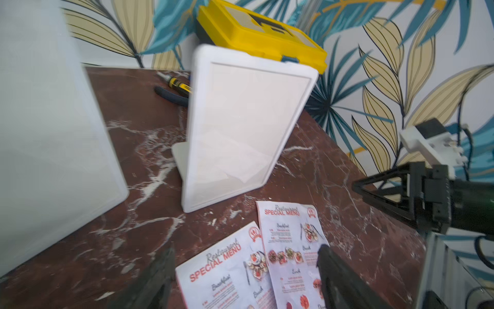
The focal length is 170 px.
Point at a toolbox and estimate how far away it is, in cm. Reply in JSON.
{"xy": [261, 35], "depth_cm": 35.7}
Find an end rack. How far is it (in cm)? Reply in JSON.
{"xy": [240, 128], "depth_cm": 21.8}
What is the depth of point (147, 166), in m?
0.291
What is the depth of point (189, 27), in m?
0.462
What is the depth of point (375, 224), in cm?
43.1
